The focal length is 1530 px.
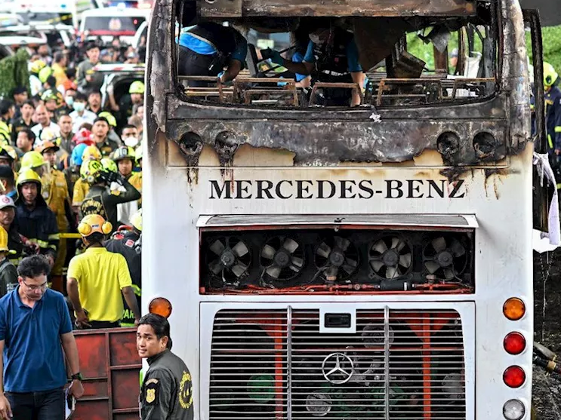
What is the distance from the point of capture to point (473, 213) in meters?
8.66

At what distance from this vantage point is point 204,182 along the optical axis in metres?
8.73

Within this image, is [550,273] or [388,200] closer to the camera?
[388,200]

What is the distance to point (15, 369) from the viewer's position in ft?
30.7

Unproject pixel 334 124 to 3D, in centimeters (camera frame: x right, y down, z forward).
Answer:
(31, -49, 874)

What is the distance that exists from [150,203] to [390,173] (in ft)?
4.52

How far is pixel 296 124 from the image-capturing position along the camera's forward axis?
343 inches

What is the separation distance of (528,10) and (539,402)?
274 centimetres

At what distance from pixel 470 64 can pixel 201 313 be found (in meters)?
3.59

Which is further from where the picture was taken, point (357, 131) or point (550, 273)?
point (550, 273)

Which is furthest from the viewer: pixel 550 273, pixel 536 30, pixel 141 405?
pixel 550 273

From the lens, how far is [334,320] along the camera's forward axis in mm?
8704

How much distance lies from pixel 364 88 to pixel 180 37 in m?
1.41

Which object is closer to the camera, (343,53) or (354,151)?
(354,151)

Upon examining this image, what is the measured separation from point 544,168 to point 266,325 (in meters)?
2.41

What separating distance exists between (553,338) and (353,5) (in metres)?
4.98

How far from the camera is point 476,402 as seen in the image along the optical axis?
28.6 ft

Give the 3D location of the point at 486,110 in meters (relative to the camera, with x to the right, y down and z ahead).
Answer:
(1.18, -0.57, 8.68)

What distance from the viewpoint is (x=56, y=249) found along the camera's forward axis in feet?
44.6

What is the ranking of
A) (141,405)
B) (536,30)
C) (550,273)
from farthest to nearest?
(550,273)
(536,30)
(141,405)

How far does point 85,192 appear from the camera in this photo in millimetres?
14335

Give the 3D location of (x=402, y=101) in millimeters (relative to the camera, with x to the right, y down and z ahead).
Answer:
(820, -729, 10222)

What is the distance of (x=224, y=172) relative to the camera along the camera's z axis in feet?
28.7
